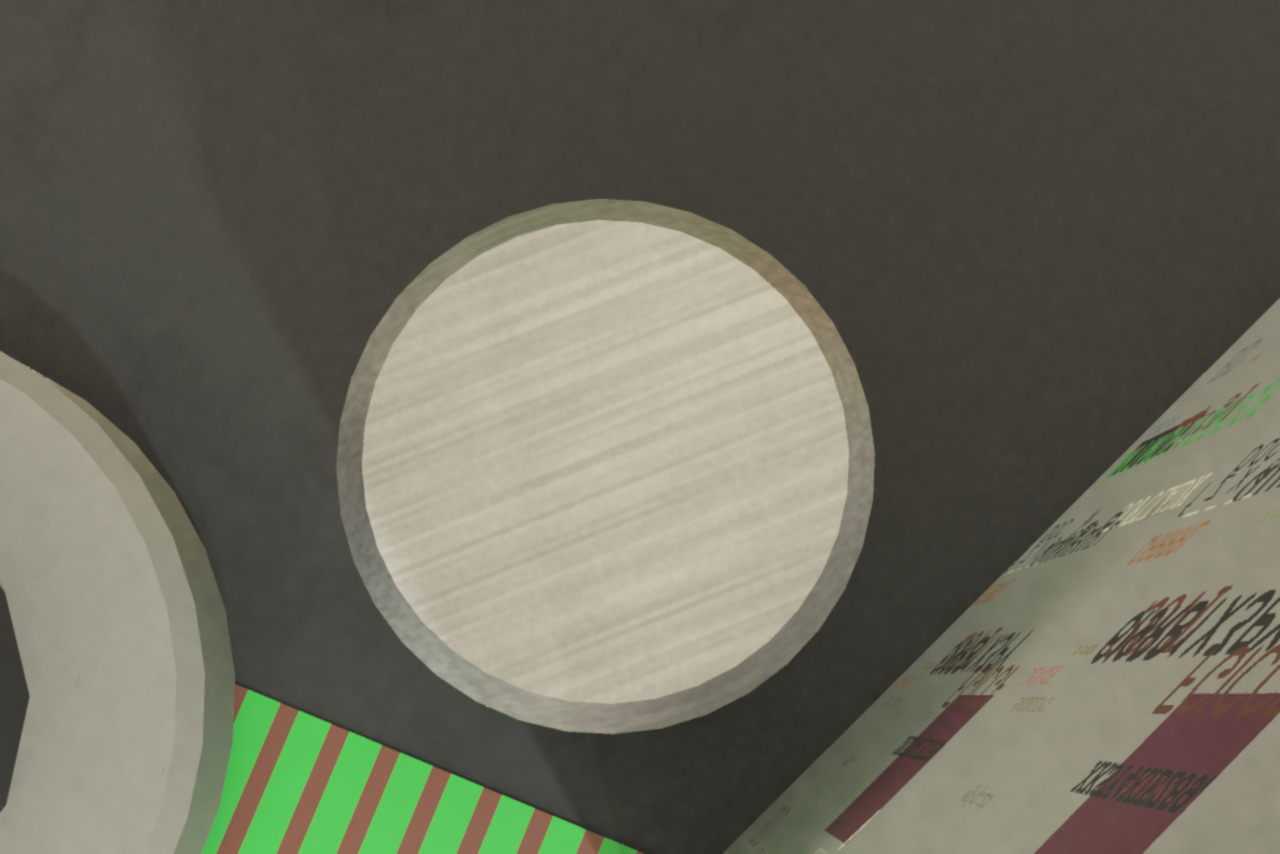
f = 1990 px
what is distance of the can at (605, 466) to the camera
Options: 26.9 centimetres | 12.7 centimetres | 18.5 centimetres
26.9 centimetres

Depth estimate for the spot at (483, 500), please.
Options: 183.1 centimetres | 96.5 centimetres | 26.8 centimetres | 50.8 centimetres
26.8 centimetres

Determine the additional camera distance of the spot at (392, 835) over the spot at (798, 555).
Options: 10.1 centimetres | 6.6 centimetres
10.1 centimetres

Which is closer to where the photo was taken from, the spot at (814, 639) or the spot at (1182, 640)?
Options: the spot at (1182, 640) | the spot at (814, 639)
the spot at (1182, 640)

What distance is there between the spot at (798, 555) and the can at (605, 466)?
Options: 4.9 centimetres | 2.9 centimetres
2.9 centimetres

please estimate depth for the spot at (682, 320)
Options: 16.1 centimetres | 27.2 centimetres
27.2 centimetres

How far does the camera sit from the spot at (389, 252)?
Options: 69.6 centimetres | 38.5 centimetres
38.5 centimetres

